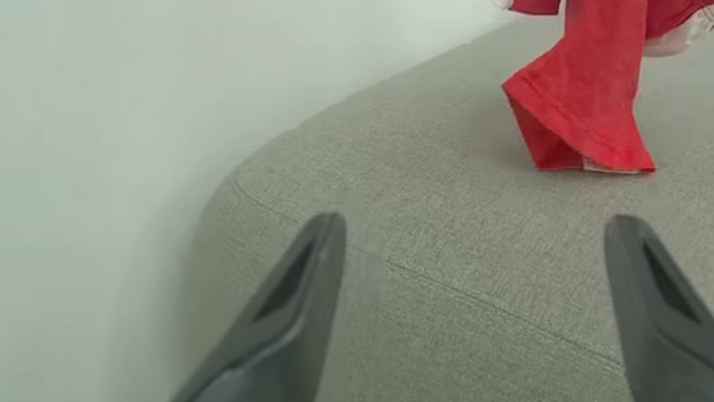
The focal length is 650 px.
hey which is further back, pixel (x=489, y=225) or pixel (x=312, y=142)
pixel (x=312, y=142)
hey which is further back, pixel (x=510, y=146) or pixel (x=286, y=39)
pixel (x=286, y=39)
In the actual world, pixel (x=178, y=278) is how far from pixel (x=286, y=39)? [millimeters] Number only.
223
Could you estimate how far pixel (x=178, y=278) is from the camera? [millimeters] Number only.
577
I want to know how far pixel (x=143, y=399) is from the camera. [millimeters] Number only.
593
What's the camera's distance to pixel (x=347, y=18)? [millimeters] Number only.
632
